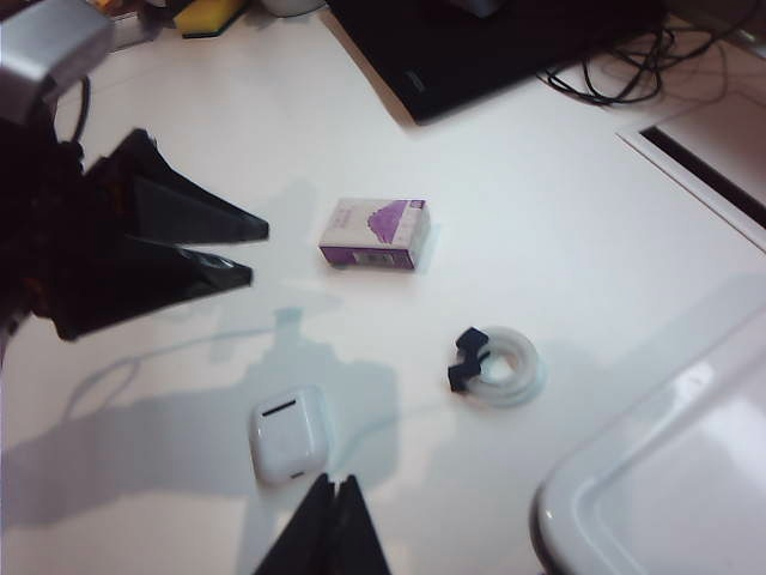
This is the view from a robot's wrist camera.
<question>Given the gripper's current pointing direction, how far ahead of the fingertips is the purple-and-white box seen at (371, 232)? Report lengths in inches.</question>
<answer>Still 12.2 in.</answer>
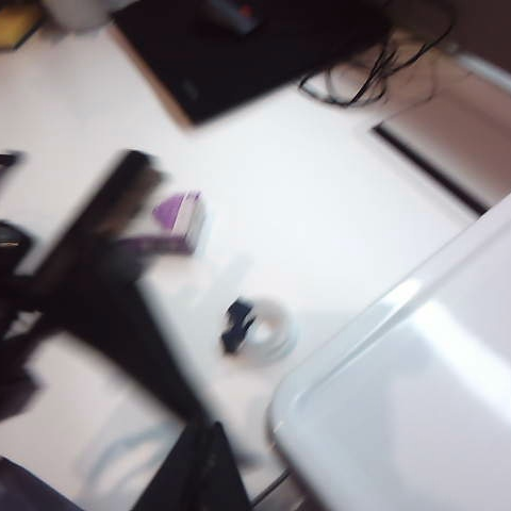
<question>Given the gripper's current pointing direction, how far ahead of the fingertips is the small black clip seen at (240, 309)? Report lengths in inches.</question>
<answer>Still 9.1 in.</answer>
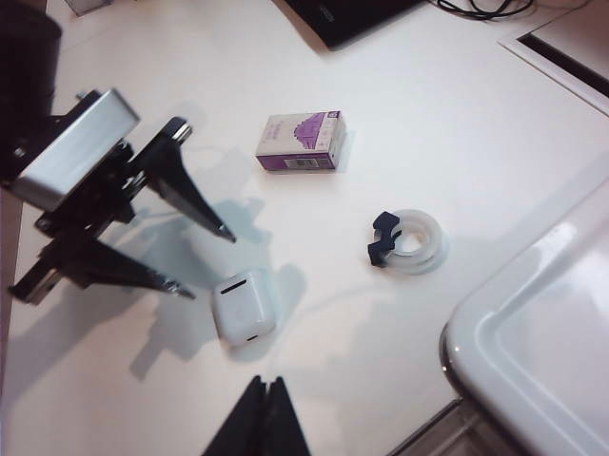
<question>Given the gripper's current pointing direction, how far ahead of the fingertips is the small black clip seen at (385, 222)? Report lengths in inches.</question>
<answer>Still 8.7 in.</answer>
